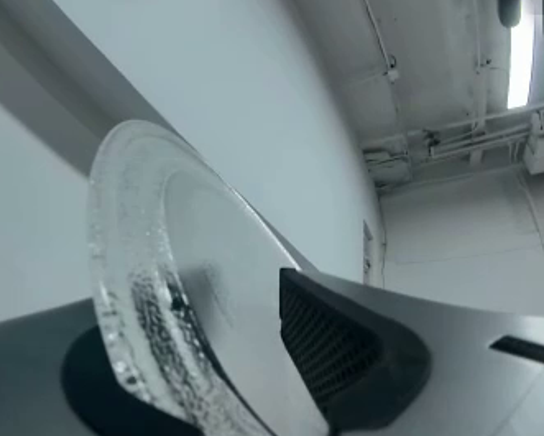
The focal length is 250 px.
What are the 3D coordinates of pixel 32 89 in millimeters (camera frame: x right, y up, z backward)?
(-522, 248, -342)

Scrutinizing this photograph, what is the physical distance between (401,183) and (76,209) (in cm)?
343.6

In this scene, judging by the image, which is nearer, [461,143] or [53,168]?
[53,168]

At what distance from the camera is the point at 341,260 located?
1550mm

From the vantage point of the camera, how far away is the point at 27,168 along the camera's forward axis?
36.3cm

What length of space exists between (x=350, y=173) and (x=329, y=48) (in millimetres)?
1048

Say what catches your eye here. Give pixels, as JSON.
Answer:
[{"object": "plate", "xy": [163, 280]}]

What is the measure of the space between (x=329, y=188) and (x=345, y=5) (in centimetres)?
134.5

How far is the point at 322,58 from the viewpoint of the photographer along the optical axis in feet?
5.770

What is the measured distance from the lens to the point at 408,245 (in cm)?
290.0

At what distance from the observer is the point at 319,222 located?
1.271 m

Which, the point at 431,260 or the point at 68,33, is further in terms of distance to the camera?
the point at 431,260

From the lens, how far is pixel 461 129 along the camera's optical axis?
231.5cm

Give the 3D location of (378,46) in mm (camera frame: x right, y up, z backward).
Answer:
(894, 1290, -1598)

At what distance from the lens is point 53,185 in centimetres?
41.4

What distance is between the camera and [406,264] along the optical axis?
282.3 centimetres

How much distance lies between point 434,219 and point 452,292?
867 millimetres

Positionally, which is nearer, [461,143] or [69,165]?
[69,165]
